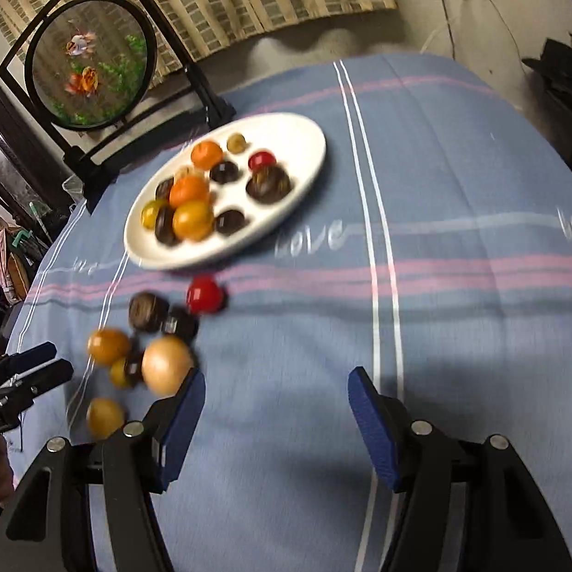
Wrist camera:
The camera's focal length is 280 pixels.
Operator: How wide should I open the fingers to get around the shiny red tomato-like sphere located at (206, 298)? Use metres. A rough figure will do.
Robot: Somewhere near 0.03 metres.
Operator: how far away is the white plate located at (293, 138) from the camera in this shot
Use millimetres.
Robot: The white plate located at (293, 138) sits about 299 millimetres away.
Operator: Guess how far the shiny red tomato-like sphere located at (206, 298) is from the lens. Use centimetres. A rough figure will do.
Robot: About 22 centimetres from the camera.
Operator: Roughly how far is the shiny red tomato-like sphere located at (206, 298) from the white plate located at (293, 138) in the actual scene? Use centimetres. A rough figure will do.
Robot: Estimated: 22 centimetres.
